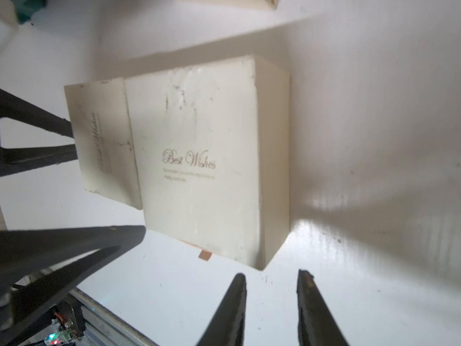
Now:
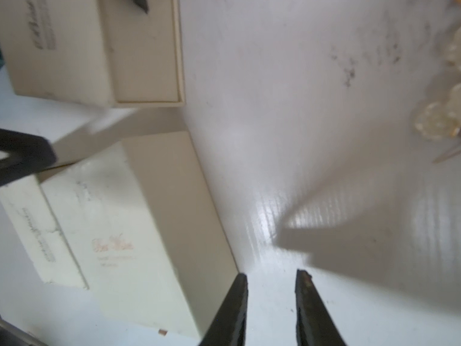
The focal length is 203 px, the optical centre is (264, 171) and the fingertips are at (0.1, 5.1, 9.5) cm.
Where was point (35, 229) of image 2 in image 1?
[99, 137]
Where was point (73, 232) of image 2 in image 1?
[145, 137]
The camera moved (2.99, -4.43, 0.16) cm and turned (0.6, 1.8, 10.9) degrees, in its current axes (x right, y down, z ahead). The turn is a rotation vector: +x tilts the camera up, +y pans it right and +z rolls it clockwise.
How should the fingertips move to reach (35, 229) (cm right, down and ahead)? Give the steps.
Match in image 1: (99, 137)
Lens distortion: small, but non-square pixels can throw off triangulation
Depth by eye ~ 14.2 cm
Right of the camera ~ -16.1 cm
Down from the camera ~ 3.8 cm
Offset = (right, down, depth) - fingertips = (-16.1, 3.8, 14.2) - (0.1, 5.1, 9.5) = (-16.2, -1.3, 4.7) cm
Would closing now pinch that exact spot? no
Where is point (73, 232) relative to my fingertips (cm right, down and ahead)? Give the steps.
Match in image 1: (145, 137)
Lens distortion: small, but non-square pixels can throw off triangulation
Depth by eye ~ 11.7 cm
Right of the camera ~ -11.1 cm
Down from the camera ~ 3.2 cm
Offset = (right, down, depth) - fingertips = (-11.1, 3.2, 11.7) - (0.1, 5.1, 9.5) = (-11.2, -1.9, 2.2) cm
Would closing now pinch that exact spot? no
